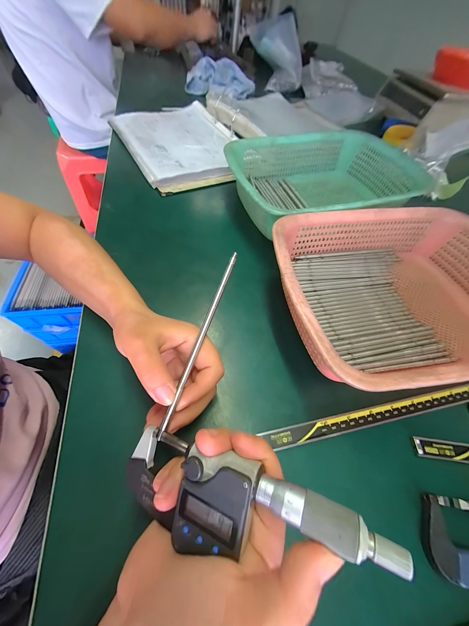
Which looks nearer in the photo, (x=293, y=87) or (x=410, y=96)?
(x=410, y=96)

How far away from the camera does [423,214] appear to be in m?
0.304

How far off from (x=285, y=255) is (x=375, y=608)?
0.294m

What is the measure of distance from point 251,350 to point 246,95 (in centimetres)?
78.7

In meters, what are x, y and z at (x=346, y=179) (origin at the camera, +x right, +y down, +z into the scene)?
(0.235, -0.278, 0.458)

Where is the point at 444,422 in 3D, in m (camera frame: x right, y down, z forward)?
(0.214, 0.112, 0.223)

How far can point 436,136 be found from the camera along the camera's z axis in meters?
0.503

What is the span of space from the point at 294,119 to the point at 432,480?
2.842 ft

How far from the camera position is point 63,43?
0.628 m

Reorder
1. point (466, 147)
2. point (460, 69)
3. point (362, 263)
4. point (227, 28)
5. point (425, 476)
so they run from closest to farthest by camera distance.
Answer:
point (425, 476)
point (362, 263)
point (466, 147)
point (460, 69)
point (227, 28)

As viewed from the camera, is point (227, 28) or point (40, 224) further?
point (227, 28)

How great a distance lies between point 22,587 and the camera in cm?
23.9

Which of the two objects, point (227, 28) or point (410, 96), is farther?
point (227, 28)

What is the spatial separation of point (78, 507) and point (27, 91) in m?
2.169

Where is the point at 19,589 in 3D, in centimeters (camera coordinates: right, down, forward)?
(-23.4, 30.0, 23.8)

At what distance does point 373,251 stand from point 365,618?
37.8cm

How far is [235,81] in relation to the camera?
690 mm

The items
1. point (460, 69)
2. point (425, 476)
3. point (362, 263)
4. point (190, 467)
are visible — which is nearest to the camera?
point (190, 467)

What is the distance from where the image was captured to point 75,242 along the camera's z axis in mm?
240

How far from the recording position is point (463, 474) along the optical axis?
0.652 feet

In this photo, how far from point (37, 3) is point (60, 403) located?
39.08 inches

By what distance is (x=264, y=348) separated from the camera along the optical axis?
0.260 m

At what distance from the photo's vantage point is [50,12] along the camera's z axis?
575 mm
